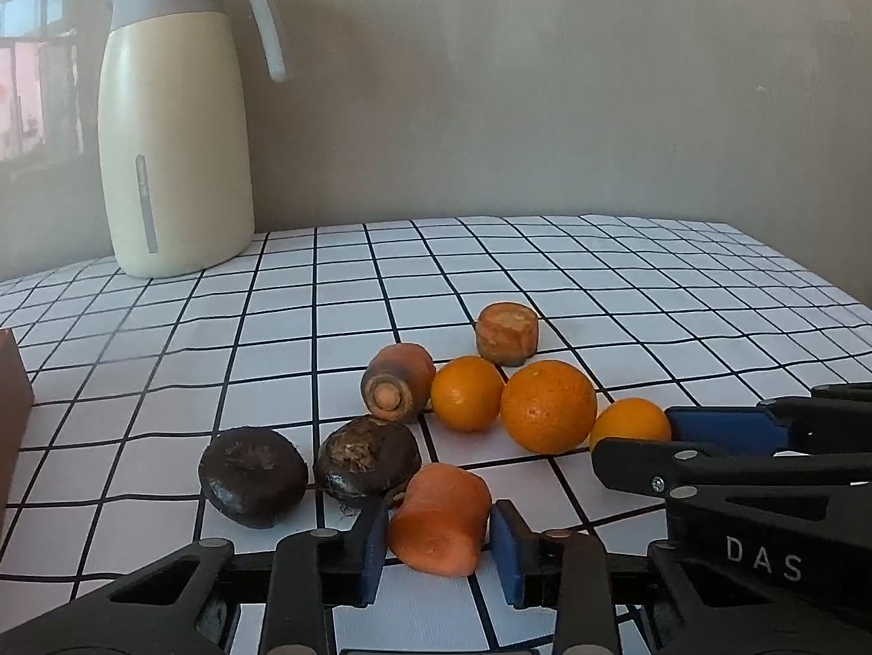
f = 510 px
Compared with the cream thermos jug, does the small orange fruit at (547,403) need the focus ring turned more toward infinity?
no
Taking x to grow rightward, would the offset dx = x_centre - x_object for the cream thermos jug be negative or positive?
positive
Someone meant to say 'the left one' of the small orange fruit at (547,403) and the cream thermos jug, as the camera sees them, but said 'the right one' by mistake. Which did they intend, the small orange fruit at (547,403) or the cream thermos jug?
the cream thermos jug
Someone ordered these by distance from the lens, farthest first: the small orange fruit at (547,403), then the cream thermos jug. Is that correct or wrong?
wrong
